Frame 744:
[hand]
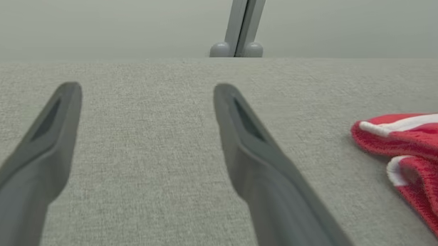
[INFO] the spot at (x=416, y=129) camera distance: 27 centimeters.
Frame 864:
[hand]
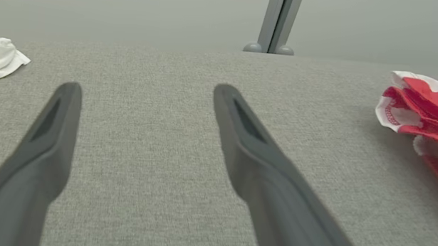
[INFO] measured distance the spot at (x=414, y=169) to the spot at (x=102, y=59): 30 centimeters.
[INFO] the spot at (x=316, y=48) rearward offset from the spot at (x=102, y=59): 43 centimeters.
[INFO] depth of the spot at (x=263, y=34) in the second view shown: 75 centimeters.
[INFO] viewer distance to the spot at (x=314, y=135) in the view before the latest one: 30 centimeters.
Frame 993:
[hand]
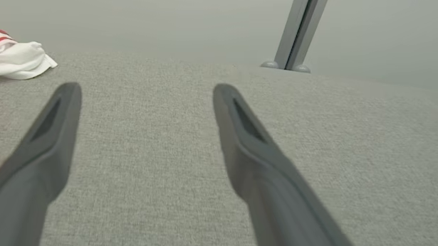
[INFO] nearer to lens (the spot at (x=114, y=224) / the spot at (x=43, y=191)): The spot at (x=43, y=191).
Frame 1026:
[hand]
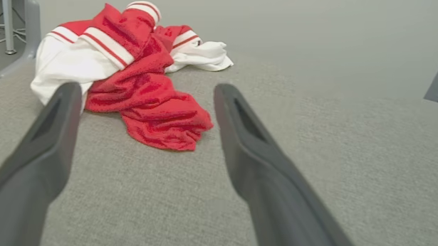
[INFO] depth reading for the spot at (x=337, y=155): 34 centimeters.
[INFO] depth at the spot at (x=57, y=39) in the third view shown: 69 centimeters.
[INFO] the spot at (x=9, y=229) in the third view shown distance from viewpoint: 6 centimeters.
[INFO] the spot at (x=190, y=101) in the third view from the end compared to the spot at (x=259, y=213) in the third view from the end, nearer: The spot at (x=259, y=213) in the third view from the end.
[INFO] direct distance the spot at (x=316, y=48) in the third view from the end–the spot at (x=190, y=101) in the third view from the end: 54 centimeters.
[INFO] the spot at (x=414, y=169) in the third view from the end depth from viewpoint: 31 centimeters.
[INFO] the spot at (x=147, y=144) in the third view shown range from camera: 29 centimeters.
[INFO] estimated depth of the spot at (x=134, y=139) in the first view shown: 26 centimeters.
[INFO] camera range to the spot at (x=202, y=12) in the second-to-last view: 69 centimeters.
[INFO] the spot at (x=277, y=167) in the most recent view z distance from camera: 8 centimeters.
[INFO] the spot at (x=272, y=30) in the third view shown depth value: 73 centimeters.
